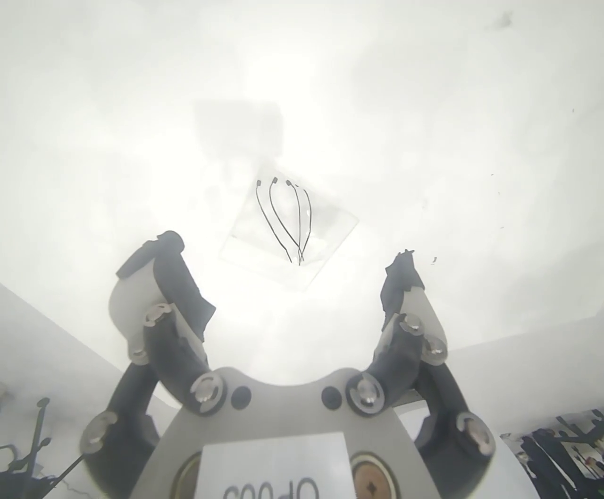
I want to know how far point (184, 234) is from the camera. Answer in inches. 8.8 in
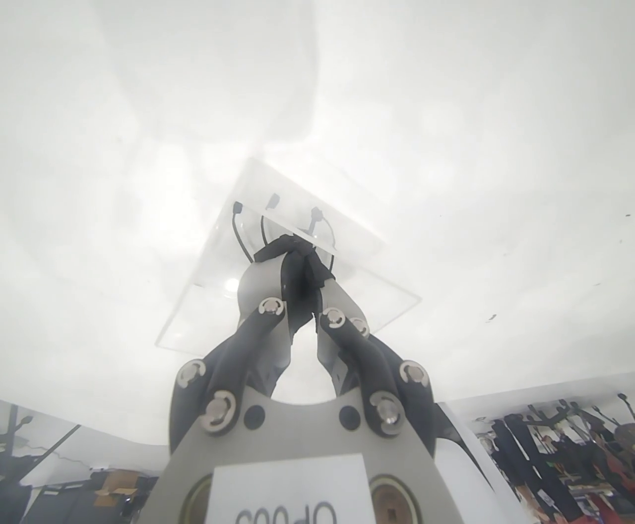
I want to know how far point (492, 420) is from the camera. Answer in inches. 106.3 in
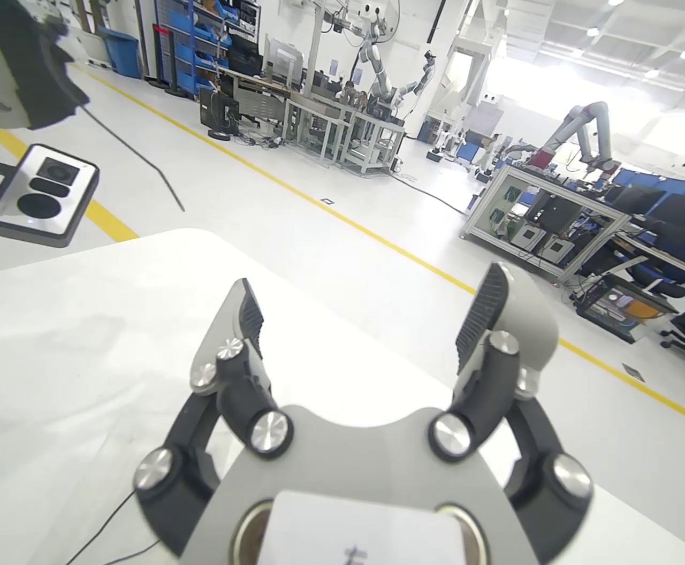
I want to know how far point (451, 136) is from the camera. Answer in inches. 231.0 in
